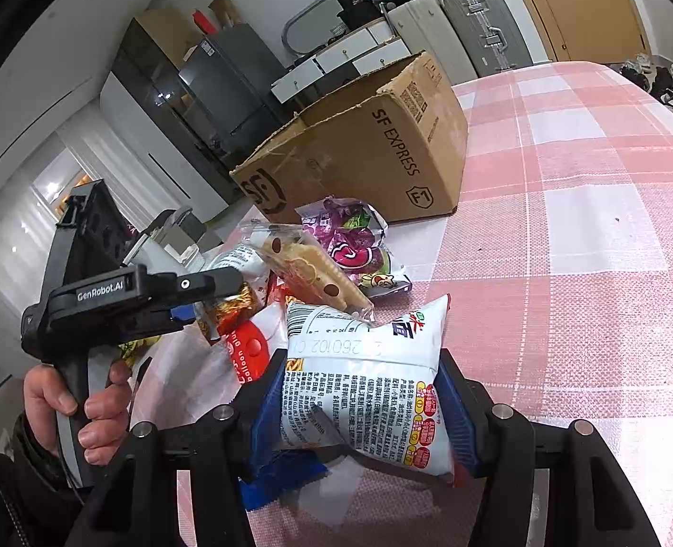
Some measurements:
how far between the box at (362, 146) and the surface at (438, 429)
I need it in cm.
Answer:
19.1 centimeters
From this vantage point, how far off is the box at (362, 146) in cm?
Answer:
20.4 centimeters
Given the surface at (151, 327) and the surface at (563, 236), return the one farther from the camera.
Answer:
The surface at (151, 327)
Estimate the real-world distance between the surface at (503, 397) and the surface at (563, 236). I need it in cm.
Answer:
11.2 centimeters
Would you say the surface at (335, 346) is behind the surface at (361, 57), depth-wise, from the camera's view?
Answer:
No
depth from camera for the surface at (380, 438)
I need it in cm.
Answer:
9.2 centimeters
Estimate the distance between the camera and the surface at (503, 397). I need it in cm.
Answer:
11.4 centimeters
